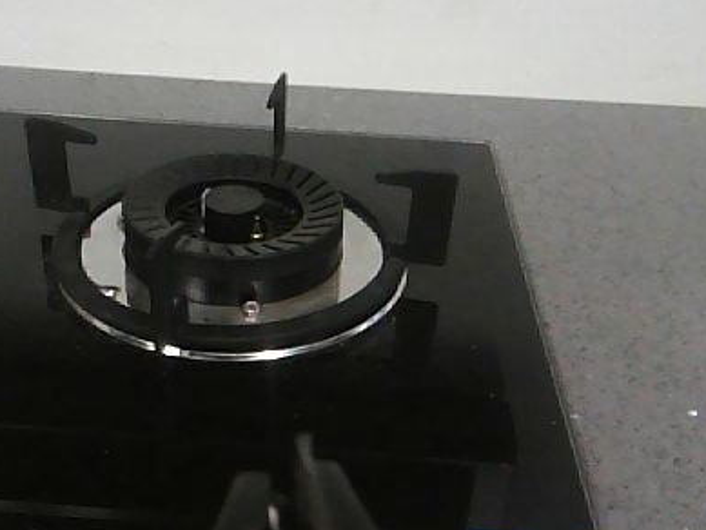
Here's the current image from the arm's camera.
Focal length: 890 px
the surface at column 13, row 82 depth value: 65.9 cm
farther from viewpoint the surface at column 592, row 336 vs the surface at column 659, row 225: the surface at column 659, row 225
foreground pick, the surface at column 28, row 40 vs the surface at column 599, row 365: the surface at column 599, row 365
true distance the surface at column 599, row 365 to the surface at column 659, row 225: 15.4 cm
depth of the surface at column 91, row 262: 42.4 cm
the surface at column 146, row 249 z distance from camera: 40.1 cm
